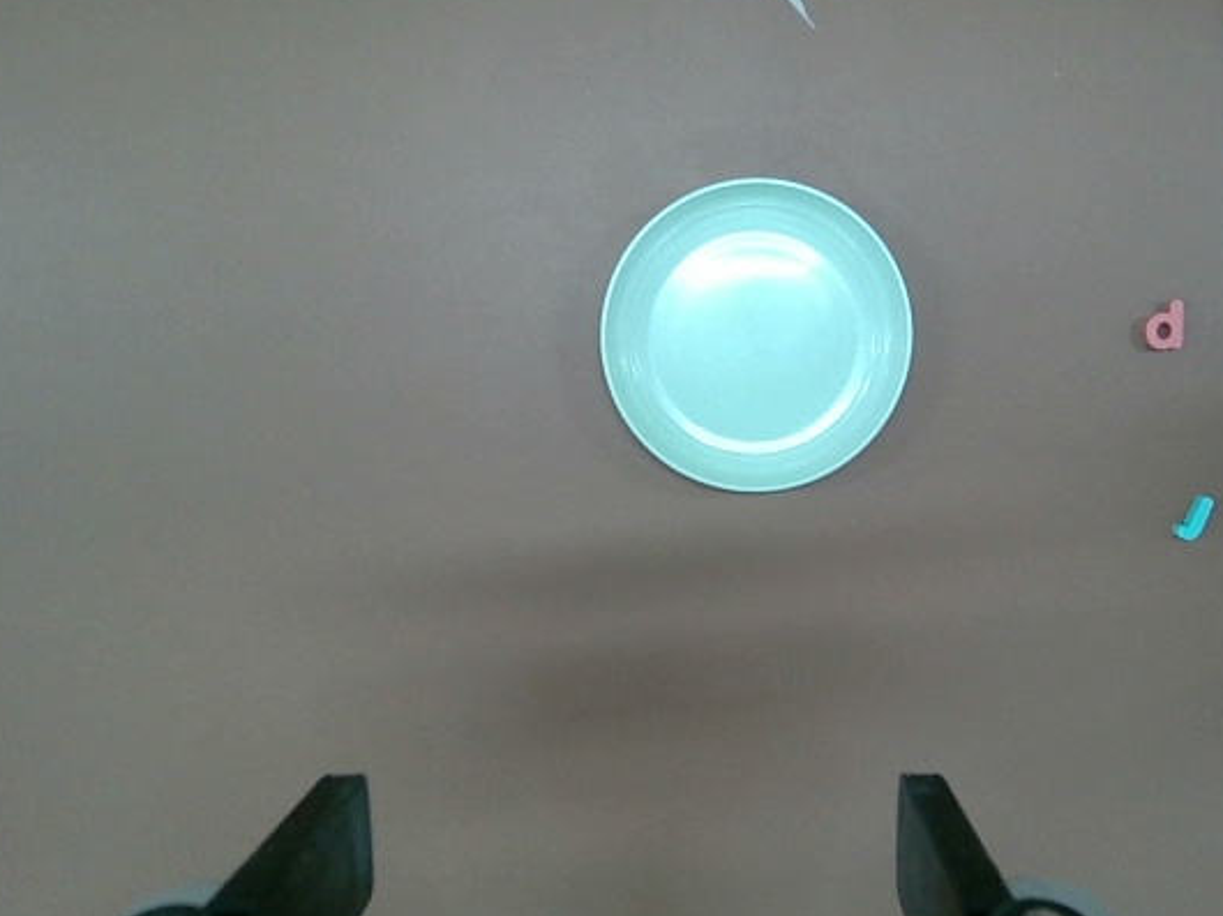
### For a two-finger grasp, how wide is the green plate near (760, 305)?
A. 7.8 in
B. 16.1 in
A.

